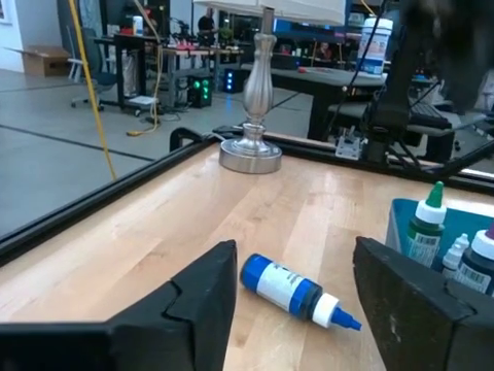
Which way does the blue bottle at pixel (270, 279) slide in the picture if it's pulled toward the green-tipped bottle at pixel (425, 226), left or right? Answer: right
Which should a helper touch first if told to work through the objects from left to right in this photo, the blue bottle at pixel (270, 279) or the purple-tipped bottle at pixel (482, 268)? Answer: the blue bottle
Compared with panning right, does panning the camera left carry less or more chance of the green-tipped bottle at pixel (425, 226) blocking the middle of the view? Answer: less
